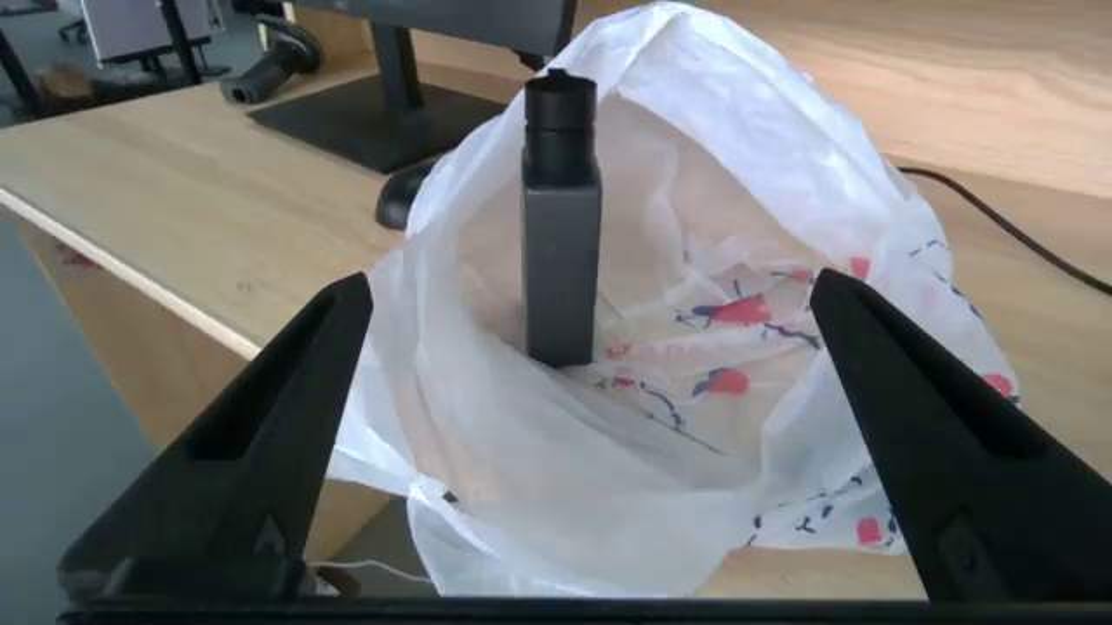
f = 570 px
(1) Give me a length estimate for the bottle. Don't use digits.
Solution: Thirteen centimetres
(2) is the bottle thinner than 1 centimetre across
True or false?
Solution: False
(3) distance from camera to the bag? Don't use digits.
Solution: Thirty-three centimetres
(4) Using depth, how far is the bottle from the bag? Don't use digits.
Solution: Fifteen centimetres
(5) Where along the depth axis is the bottle, counting from the camera? Don't use digits.
Solution: Twenty-four centimetres
